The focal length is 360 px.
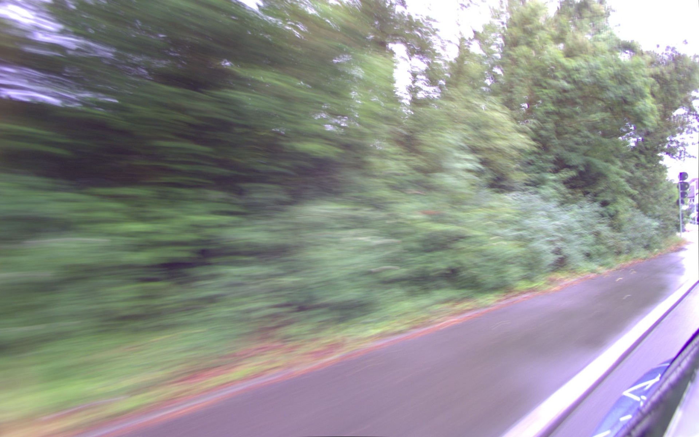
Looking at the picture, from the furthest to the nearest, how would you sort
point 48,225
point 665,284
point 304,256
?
1. point 665,284
2. point 304,256
3. point 48,225

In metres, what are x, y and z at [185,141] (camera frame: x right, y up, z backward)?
(-1.63, 0.72, -3.69)

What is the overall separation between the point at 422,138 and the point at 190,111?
479cm

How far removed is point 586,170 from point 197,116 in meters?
13.9

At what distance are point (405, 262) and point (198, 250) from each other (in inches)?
114

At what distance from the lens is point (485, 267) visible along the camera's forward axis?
633cm

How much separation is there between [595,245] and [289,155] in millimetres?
10224

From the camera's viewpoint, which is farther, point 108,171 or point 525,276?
point 525,276

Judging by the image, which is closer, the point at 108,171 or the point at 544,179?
the point at 108,171

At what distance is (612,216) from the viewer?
11.3 m

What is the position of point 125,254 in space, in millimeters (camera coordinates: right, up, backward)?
(-2032, -361, -3345)

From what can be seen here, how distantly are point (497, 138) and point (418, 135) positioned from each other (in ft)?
5.03

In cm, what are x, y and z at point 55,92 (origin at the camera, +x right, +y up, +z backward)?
(-230, 93, -288)

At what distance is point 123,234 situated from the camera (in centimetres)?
339

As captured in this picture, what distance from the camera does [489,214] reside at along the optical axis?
6896 millimetres

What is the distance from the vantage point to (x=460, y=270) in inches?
259

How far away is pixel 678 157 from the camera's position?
17934mm

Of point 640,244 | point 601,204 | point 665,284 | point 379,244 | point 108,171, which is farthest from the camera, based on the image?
point 640,244

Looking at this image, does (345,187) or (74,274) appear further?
(345,187)

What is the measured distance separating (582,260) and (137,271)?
11.2 meters

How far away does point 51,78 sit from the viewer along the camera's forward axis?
2929mm

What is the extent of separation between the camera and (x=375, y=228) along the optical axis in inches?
217

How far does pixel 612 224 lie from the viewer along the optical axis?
11241 millimetres
